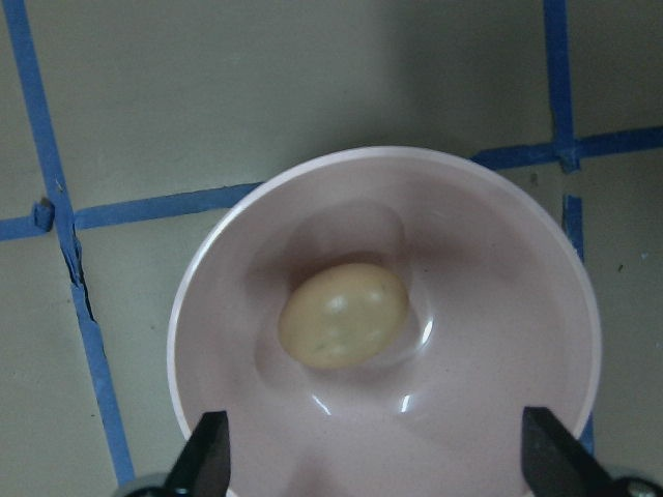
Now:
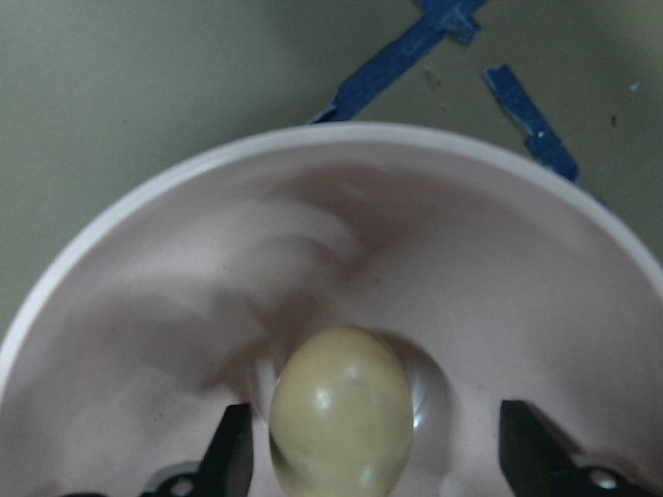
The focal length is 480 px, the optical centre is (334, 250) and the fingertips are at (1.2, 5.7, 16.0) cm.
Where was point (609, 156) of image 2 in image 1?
[606, 288]
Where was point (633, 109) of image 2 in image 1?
[636, 268]
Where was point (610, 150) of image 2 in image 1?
[608, 285]
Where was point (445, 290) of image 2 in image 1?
[463, 299]
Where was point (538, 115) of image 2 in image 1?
[580, 238]
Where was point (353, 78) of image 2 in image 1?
[491, 151]
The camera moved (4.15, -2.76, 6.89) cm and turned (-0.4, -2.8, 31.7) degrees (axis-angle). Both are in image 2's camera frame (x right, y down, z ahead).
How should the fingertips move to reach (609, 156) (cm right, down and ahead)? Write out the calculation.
Same point in image 1: (606, 288)
Lens distortion: small
With the camera's turn undone = (606, 288) rotated by (0.4, 2.8, -31.7) degrees = (615, 126)
Shift in y = 126 - 156 = -30 px
Pixels from centre = 126 - 250 = -124 px
Depth = (focal length × move down - pixels from centre × move ahead) / shift = (480 × (-2.76) - (-124) × 6.89) / (-30) = (-1324.8 - (-854.36)) / (-30) = -470.44 / (-30) = 15.7 cm
Right of the camera = (x - centre x) × depth / focal length = (609 - 334) × 15.7 / 480 = 9.0 cm
Down from the camera = (y - centre y) × depth / focal length = (156 - 250) × 15.7 / 480 = -3.1 cm
Offset = (right, down, depth) - fingertips = (9.0, -3.1, 15.7) - (1.2, 5.7, 16.0) = (7.8, -8.8, -0.3) cm
Between the fingers? no
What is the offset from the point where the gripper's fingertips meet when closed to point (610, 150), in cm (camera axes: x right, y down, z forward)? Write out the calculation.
Same point in image 1: (608, 285)
Lens distortion: small
With the camera's turn undone = (608, 285) rotated by (0.4, 2.8, -31.7) degrees = (615, 123)
Shift in y = 123 - 150 = -27 px
Pixels from centre = 123 - 250 = -127 px
Depth = (focal length × move down - pixels from centre × move ahead) / shift = (480 × (-2.76) - (-127) × 6.89) / (-27) = (-1324.8 - (-875.03)) / (-27) = -449.77 / (-27) = 16.7 cm
Right of the camera = (x - centre x) × depth / focal length = (610 - 334) × 16.7 / 480 = 9.6 cm
Down from the camera = (y - centre y) × depth / focal length = (150 - 250) × 16.7 / 480 = -3.5 cm
Offset = (right, down, depth) - fingertips = (9.6, -3.5, 16.7) - (1.2, 5.7, 16.0) = (8.4, -9.2, 0.7) cm
Between the fingers? no
